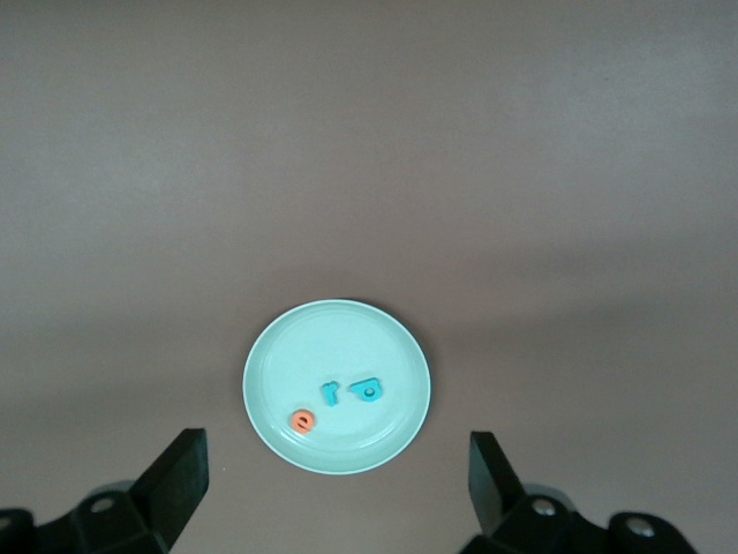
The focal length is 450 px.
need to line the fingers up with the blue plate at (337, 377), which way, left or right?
I'd say left.
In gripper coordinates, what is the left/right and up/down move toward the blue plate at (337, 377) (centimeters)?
Go 2 cm left and 9 cm down.
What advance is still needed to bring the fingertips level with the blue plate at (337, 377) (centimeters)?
32 cm forward.
